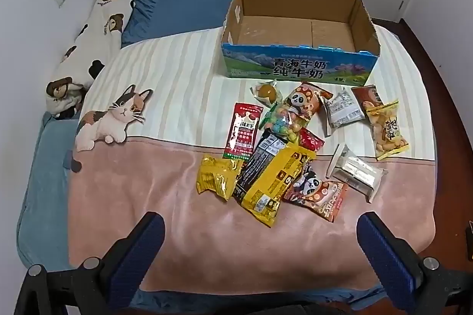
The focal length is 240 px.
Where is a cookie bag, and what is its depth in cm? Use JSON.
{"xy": [388, 130], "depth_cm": 34.7}
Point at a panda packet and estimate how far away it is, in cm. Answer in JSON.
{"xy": [316, 195], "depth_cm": 32.0}
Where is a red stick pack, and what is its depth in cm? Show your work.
Pixel: (242, 132)
Opposite edges: (237, 158), (249, 104)
Size in pixels = √((249 - 237)² + (158 - 104)²) = 55 px
Real size ≈ 8.9 cm
Distance = focal length · real size / size in pixels = 240 · 8.9 / 55 = 38.8 cm
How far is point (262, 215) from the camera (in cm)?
31.9
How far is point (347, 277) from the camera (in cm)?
31.2
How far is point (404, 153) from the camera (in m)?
0.346
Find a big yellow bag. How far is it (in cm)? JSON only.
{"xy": [276, 180], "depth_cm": 32.4}
